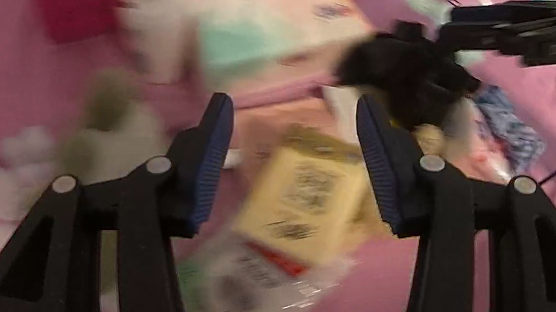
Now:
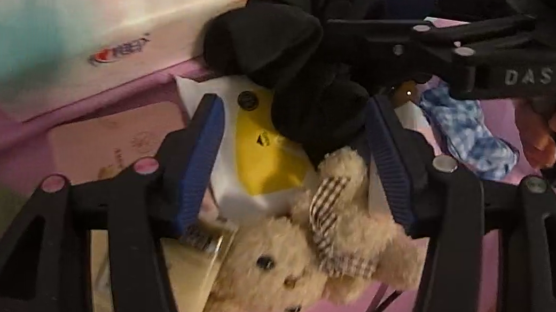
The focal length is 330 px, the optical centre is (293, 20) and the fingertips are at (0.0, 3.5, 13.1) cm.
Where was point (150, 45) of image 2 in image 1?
[316, 57]
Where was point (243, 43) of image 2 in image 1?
[373, 59]
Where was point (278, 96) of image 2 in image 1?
[390, 94]
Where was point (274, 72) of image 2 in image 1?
[389, 80]
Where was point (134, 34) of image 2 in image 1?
[312, 48]
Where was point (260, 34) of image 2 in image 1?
[382, 54]
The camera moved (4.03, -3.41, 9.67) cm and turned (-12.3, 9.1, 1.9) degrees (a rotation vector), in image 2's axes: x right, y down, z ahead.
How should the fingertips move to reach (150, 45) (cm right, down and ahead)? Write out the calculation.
Match in image 1: (316, 57)
Lens distortion: too large to triangulate
Depth by eye ~ 13.1 cm
Right of the camera ~ -6.1 cm
Down from the camera ~ 1.1 cm
From the fingertips = (right, down, depth) - fingertips = (-6.1, 1.1, 13.1) - (0.0, 3.5, 13.1) = (-6.1, -2.4, 0.0) cm
Between the fingers? no
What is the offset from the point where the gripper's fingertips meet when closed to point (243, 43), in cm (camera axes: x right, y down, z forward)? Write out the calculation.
Match in image 1: (373, 59)
Lens distortion: small
Without the rotation = (373, 59) rotated by (12.3, -9.1, -1.9) degrees = (319, -14)
Shift in x = 319 - 243 = 76 px
Pixels from centre = 319 - 293 = 26 px
Depth = (focal length * move right - pixels from centre * move ahead) / shift = (330 * 4.03 - 26 * 9.67) / 76 = (1329.9 - 251.42) / 76 = 1078.48 / 76 = 14.2 cm
Right of the camera = (x - centre x) * depth / focal length = (243 - 293) * 14.2 / 330 = -2.2 cm
Down from the camera = (y - centre y) * depth / focal length = (43 - 20) * 14.2 / 330 = 1.0 cm
From the fingertips = (right, down, depth) - fingertips = (-2.2, 1.0, 14.2) - (0.0, 3.5, 13.1) = (-2.2, -2.5, 1.1) cm
Between the fingers? no
